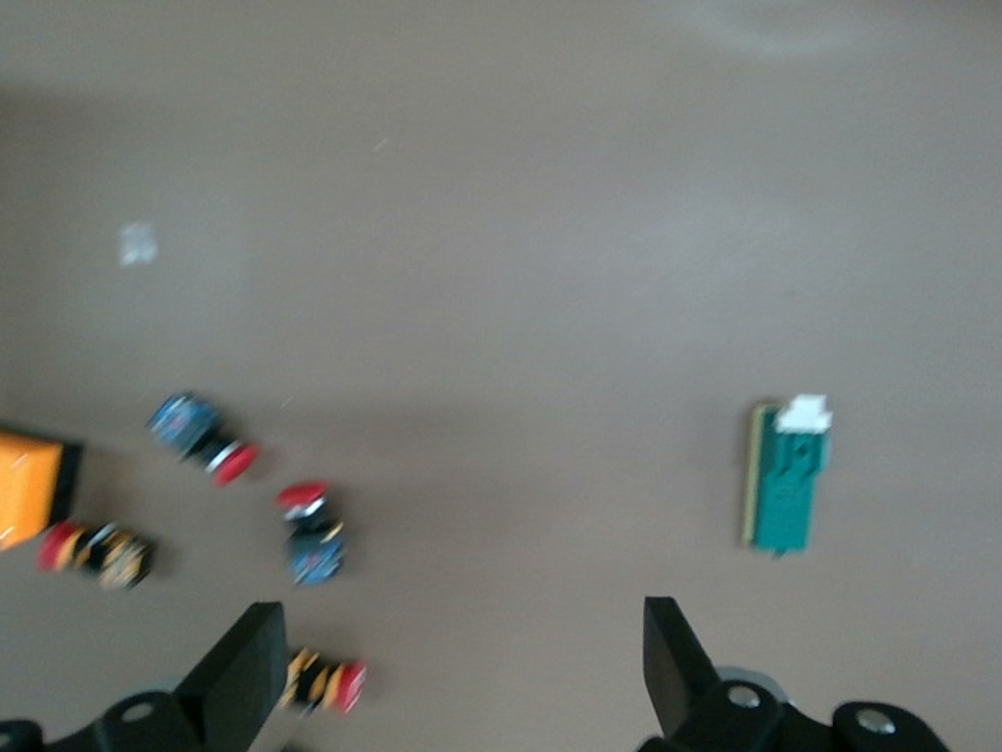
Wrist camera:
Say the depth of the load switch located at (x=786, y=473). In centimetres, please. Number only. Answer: 48.7
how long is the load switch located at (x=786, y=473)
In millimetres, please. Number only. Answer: 133
